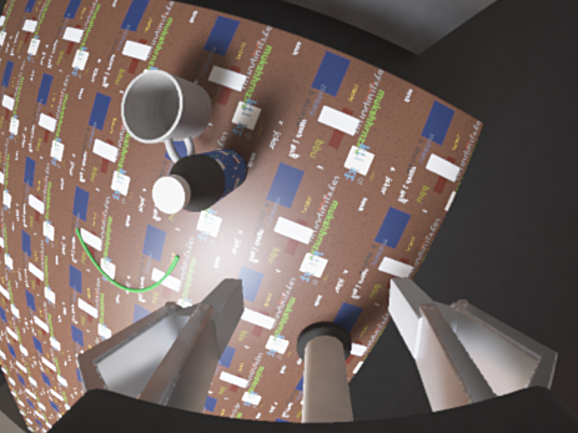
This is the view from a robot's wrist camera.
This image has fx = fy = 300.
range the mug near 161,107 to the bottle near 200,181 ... 21 centimeters
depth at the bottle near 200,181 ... 26 centimeters
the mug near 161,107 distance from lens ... 39 centimeters
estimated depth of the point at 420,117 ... 37 centimeters
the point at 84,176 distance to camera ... 43 centimeters
